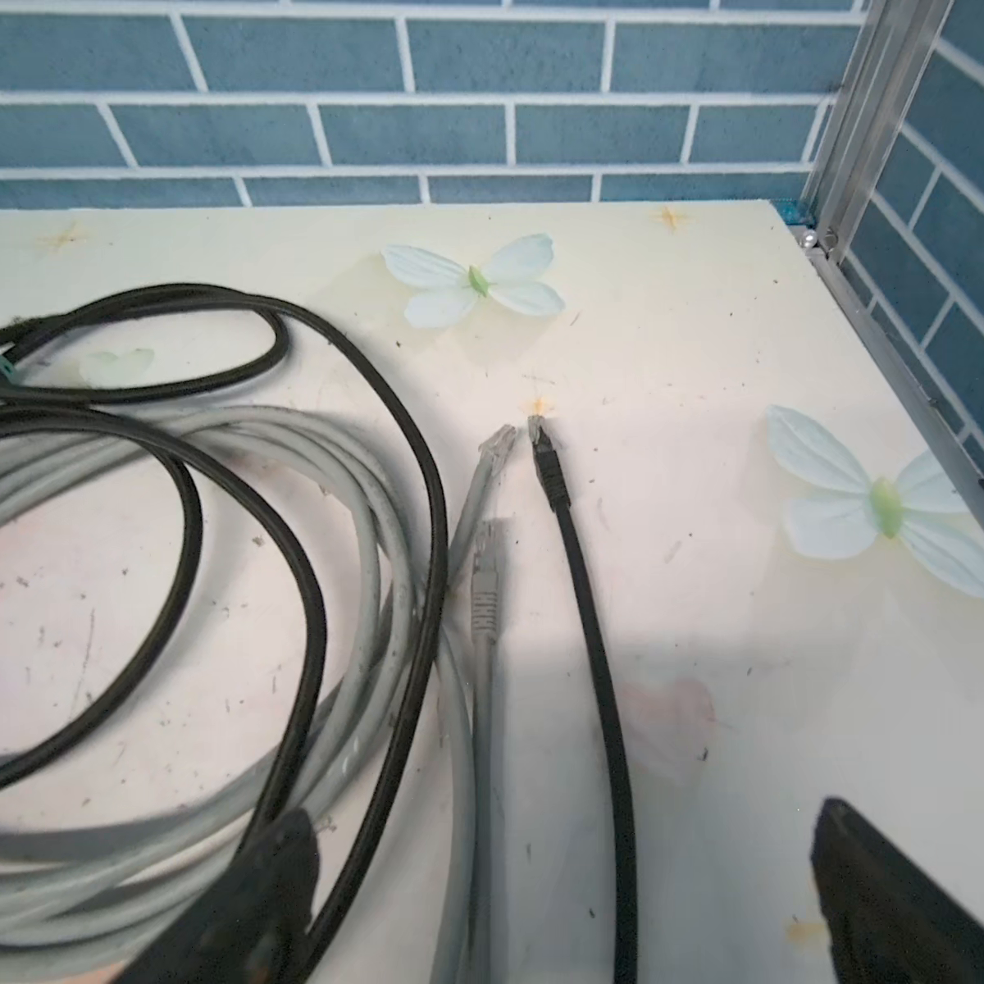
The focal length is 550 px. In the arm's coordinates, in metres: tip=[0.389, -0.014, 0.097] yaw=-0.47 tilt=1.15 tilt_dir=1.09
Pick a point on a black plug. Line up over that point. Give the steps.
Black plug: pixel (544, 444)
Spot straight below the gripper: (548, 895)
Gap right in the picture ≈ -0.001 m
Gap up in the picture ≈ 0.152 m
Picture right, in the arm's axes = (cos(yaw), sin(yaw)) = (cos(-0.47), sin(-0.47)) = (0.892, -0.453)
Picture up, in the arm's axes = (-sin(yaw), cos(yaw)) = (0.453, 0.892)
Move = gap right × picture right + gap up × picture up = -0.001 × (0.892, -0.453) + 0.152 × (0.453, 0.892) = (0.068, 0.136) m
Goal = tip + move = (0.389, -0.014) + (0.068, 0.136) = (0.457, 0.122) m
Distance to move = √(0.068² + 0.136²) = 0.152 m
Already lined up (within 0.02 m)? 0.152 ≥ 0.02, so no
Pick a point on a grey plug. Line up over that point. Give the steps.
Grey plug: pixel (497, 444)
Spot straight below the gripper: (548, 895)
Gap right in the picture ≈ -0.021 m
Gap up in the picture ≈ 0.152 m
Picture right, in the arm's axes = (cos(yaw), sin(yaw)) = (cos(-0.47), sin(-0.47)) = (0.892, -0.453)
Picture up, in the arm's axes = (-sin(yaw), cos(yaw)) = (0.453, 0.892)
Move = gap right × picture right + gap up × picture up = -0.021 × (0.892, -0.453) + 0.152 × (0.453, 0.892) = (0.050, 0.145) m
Goal = tip + move = (0.389, -0.014) + (0.050, 0.145) = (0.439, 0.131) m
Distance to move = √(0.050² + 0.145²) = 0.153 m
Already lined up (within 0.02 m)? 0.153 ≥ 0.02, so no
